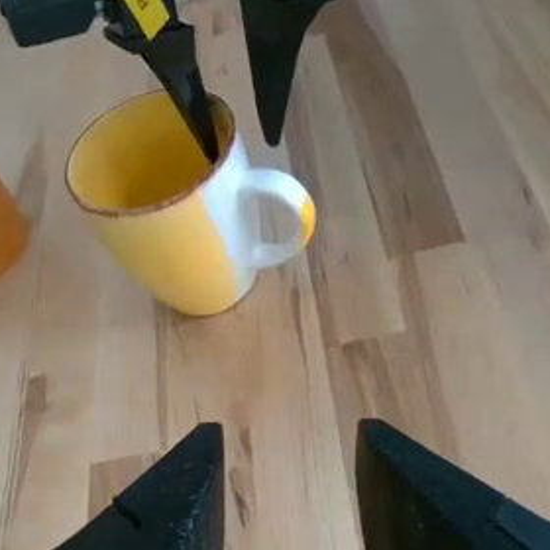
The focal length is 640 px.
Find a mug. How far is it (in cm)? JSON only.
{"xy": [134, 162], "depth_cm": 33.5}
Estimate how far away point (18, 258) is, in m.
0.444
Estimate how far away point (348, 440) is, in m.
0.310
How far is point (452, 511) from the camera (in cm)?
7.2
